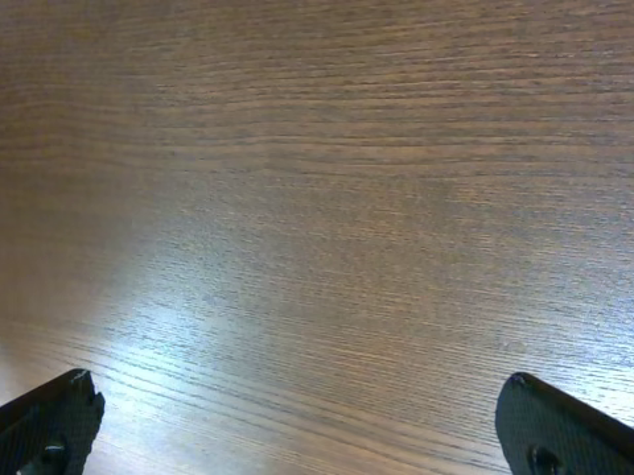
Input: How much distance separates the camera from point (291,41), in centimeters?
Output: 20.2 centimeters
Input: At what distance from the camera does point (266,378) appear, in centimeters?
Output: 26.9 centimeters
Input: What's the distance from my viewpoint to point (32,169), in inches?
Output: 11.3 inches
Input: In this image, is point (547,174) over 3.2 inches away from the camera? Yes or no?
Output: yes
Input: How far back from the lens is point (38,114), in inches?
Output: 10.6 inches
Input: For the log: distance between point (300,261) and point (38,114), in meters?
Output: 0.199 meters
